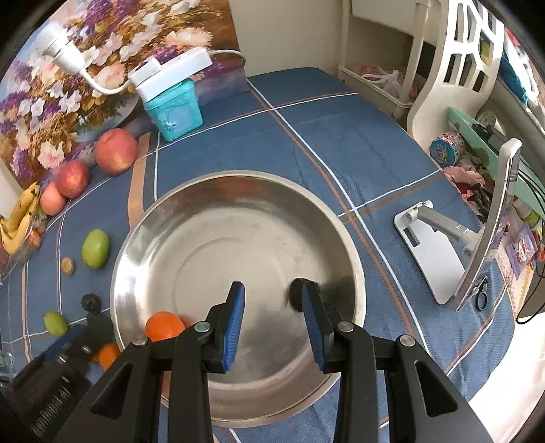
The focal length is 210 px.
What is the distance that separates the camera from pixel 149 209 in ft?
0.621

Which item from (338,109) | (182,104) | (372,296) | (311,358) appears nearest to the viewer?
(311,358)

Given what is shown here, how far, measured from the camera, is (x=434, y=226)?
0.521 feet

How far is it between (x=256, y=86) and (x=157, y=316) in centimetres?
41.0

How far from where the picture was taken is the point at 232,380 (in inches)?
5.74

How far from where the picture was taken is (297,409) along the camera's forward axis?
10.8 centimetres

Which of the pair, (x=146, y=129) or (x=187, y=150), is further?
(x=146, y=129)

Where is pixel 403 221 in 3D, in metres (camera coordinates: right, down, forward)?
(0.139, -0.014, 0.190)

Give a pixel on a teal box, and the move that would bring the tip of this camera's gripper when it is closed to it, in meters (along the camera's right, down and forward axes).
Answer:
(175, 111), offset (-0.140, -0.215, 0.113)

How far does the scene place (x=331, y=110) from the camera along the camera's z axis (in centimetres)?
28.3

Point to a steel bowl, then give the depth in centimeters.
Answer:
(211, 218), 21.0 centimeters

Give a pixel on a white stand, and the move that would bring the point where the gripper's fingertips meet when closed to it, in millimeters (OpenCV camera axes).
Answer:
[433, 245], offset (173, -24, 48)

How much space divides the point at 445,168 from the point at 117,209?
0.480m

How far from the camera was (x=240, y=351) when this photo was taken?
0.519 feet

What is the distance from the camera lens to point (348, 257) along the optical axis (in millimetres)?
155

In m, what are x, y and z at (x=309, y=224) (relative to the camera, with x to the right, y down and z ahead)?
(0.034, -0.009, 0.184)

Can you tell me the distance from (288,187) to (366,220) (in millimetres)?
86

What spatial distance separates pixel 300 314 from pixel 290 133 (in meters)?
0.223

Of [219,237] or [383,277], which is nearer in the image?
[383,277]

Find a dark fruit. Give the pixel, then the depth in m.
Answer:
(295,297), 0.171 m

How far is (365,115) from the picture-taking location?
276 mm

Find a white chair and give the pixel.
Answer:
[456, 68]
